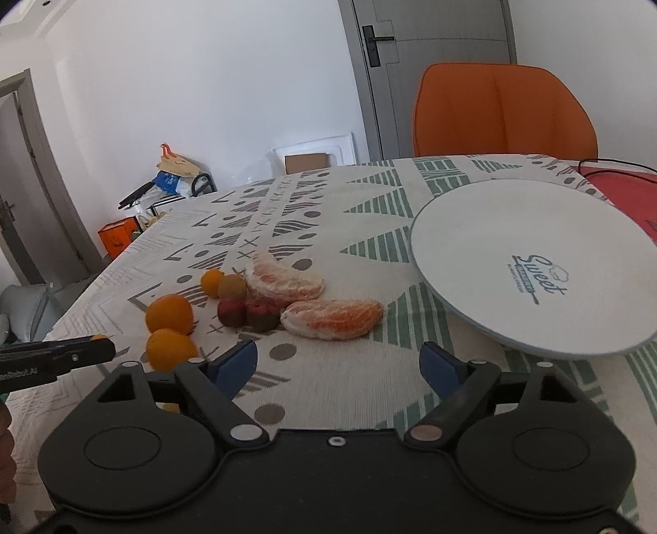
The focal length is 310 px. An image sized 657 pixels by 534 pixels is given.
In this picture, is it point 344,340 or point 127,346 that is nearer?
point 344,340

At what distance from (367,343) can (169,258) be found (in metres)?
0.284

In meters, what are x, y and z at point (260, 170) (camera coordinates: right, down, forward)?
(-0.413, -0.544, 1.551)

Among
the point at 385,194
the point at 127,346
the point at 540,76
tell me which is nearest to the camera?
the point at 127,346

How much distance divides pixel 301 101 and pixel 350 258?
1.522 metres

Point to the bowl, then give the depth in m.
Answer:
(485,230), 0.238 m

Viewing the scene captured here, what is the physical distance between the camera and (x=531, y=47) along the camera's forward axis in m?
0.923

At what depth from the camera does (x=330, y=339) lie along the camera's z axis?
19.7 cm

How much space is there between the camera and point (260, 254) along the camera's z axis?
0.903 ft

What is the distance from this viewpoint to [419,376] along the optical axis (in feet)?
0.528

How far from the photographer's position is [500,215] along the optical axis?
0.241 metres

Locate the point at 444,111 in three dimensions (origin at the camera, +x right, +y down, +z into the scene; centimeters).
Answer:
(23.4, -34.8, 57.5)

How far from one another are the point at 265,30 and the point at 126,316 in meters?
1.645

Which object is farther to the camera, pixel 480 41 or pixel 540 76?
pixel 480 41

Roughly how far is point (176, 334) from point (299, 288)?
0.097 metres

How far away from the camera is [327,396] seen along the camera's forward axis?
0.536 ft

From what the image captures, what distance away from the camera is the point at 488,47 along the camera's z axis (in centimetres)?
111.4

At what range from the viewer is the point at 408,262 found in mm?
239
